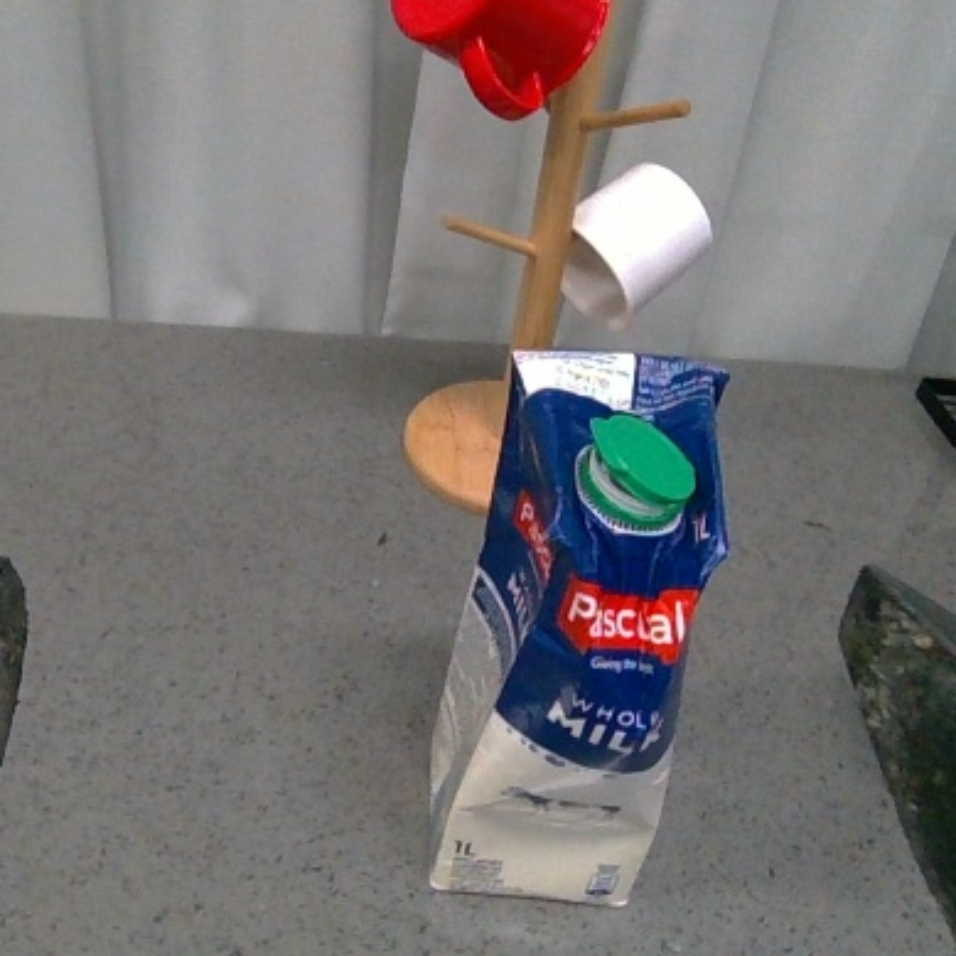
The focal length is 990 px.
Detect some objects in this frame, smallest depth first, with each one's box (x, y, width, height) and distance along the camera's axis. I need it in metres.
- blue and white milk carton: [430, 351, 297, 556], 0.269 m
- white mug: [563, 162, 150, 167], 0.516 m

